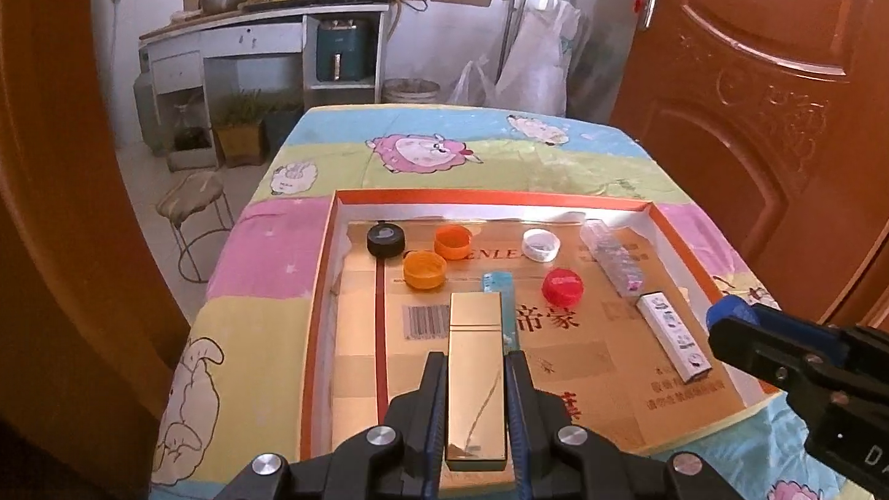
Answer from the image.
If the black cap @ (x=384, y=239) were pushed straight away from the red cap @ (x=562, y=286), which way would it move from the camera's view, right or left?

Left

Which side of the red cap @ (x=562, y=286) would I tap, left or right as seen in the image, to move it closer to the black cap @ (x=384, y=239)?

Right

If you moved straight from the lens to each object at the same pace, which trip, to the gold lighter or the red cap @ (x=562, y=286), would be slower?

The red cap

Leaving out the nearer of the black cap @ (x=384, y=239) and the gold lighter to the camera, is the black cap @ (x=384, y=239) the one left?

Yes

